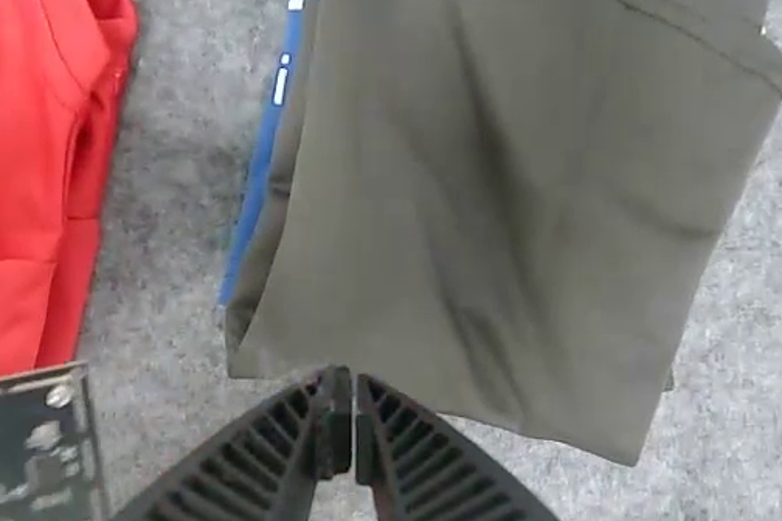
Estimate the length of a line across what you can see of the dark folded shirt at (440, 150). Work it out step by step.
Real span ≈ 14.3 cm
Edge pixels: (286, 110), (724, 226)
Span in the image = √((724 - 286)² + (226 - 110)²) = 453 px
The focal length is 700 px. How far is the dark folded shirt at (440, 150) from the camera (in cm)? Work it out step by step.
Depth = focal length × real span / span in the image = 700 × 14.3 / 453 = 22.1 cm
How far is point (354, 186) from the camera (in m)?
0.221
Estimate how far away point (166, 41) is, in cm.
26.2
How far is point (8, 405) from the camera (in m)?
0.126
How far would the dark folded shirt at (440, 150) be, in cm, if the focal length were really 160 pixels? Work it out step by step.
Depth = focal length × real span / span in the image = 160 × 14.3 / 453 = 5.1 cm
